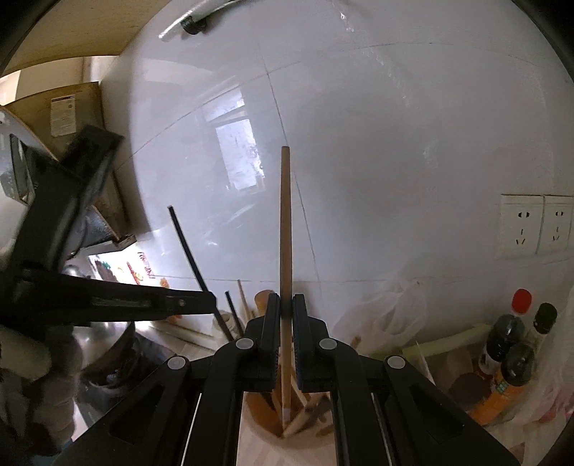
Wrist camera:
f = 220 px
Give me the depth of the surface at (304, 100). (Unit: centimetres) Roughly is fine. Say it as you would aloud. twenty-three centimetres
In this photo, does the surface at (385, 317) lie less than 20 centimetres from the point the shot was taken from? no
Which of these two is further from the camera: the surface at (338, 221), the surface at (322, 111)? the surface at (338, 221)
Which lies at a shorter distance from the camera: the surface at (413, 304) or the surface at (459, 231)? the surface at (459, 231)
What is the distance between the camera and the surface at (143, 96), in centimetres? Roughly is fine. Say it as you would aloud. thirty-one centimetres
